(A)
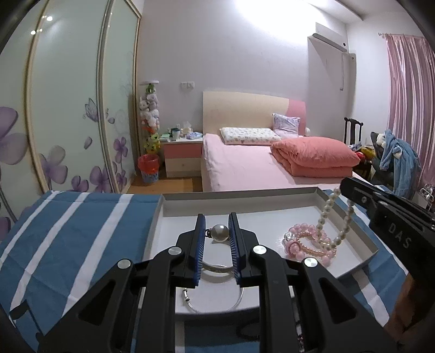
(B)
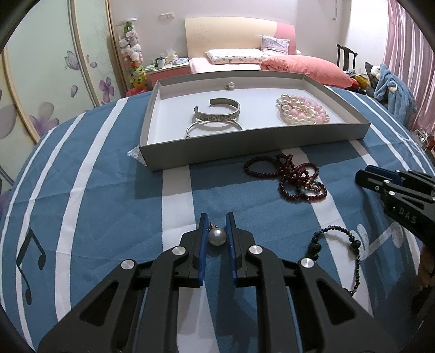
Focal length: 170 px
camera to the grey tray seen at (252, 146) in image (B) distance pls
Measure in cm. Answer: Around 16.2cm.
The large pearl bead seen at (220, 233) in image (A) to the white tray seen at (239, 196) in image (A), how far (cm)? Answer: About 19.1cm.
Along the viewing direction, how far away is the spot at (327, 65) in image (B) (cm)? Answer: Maybe 90.1cm.
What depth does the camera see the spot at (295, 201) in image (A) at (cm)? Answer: Roughly 31.7cm from the viewpoint.
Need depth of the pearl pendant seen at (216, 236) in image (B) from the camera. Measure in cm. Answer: Depth: 11.3cm.
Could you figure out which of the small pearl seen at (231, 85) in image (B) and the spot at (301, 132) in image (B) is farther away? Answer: It's the small pearl seen at (231, 85) in image (B).
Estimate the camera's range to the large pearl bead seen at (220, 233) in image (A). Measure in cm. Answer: It's roughly 11.8cm from the lens.
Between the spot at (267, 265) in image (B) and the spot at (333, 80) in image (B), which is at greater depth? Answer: Looks like the spot at (333, 80) in image (B).
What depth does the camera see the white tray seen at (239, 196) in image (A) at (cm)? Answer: About 30.5cm.
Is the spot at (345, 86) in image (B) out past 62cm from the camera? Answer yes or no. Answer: yes
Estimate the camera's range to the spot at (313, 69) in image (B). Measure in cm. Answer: Roughly 89.2cm from the viewpoint.
